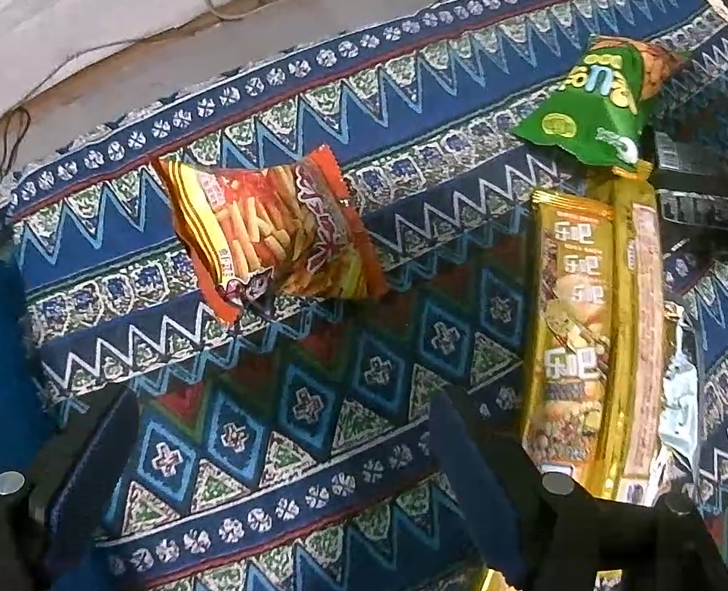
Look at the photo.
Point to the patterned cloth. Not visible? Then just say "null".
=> <284, 512>
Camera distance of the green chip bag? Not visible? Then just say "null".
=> 201 mm.
